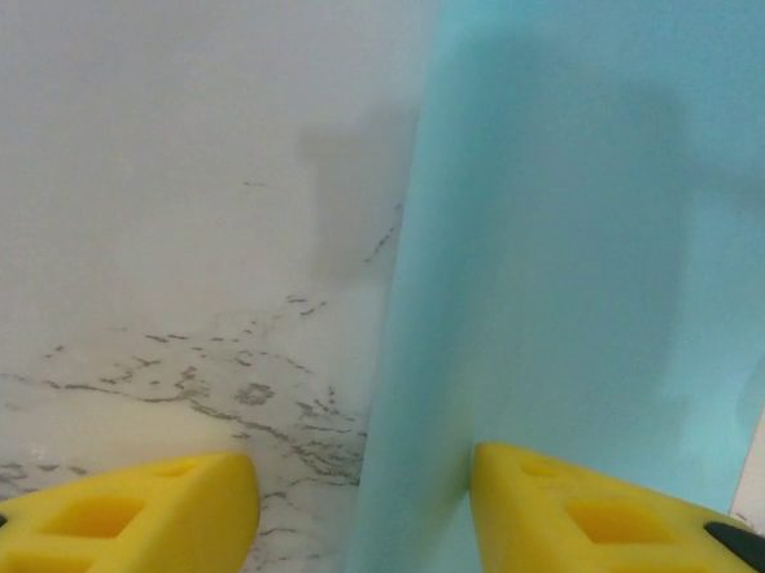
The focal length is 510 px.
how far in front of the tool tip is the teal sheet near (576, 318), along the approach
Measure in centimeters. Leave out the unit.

1.5

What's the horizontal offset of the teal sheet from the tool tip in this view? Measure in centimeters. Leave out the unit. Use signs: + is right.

+4.2

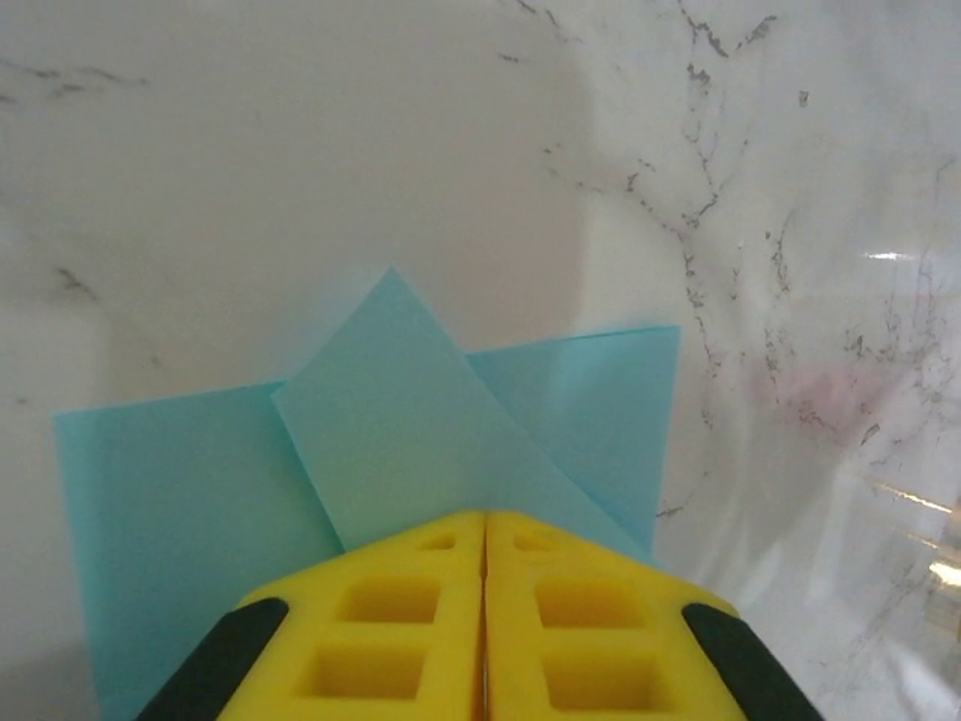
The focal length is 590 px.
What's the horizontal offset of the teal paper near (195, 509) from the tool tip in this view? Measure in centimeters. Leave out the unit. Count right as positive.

-3.2

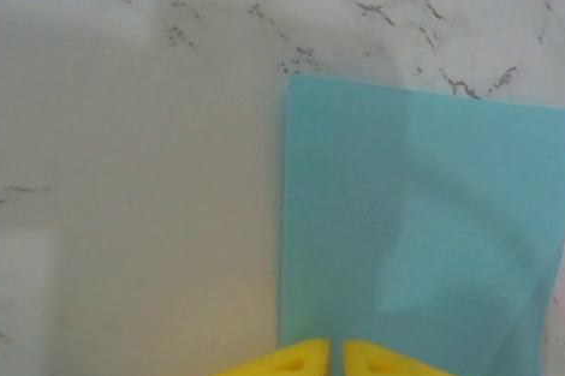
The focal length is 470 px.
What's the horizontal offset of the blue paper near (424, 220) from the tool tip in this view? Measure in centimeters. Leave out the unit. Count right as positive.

+2.0

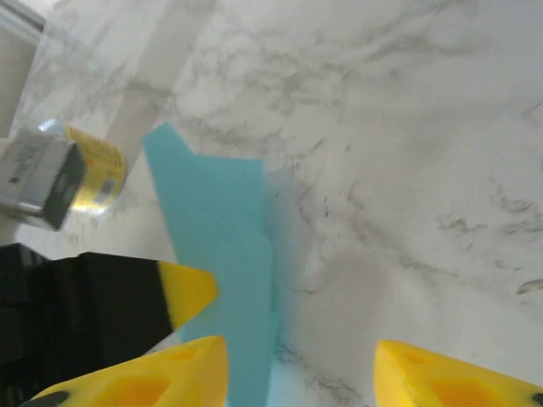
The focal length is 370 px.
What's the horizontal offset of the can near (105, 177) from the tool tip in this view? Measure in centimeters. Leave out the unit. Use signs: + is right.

-18.6

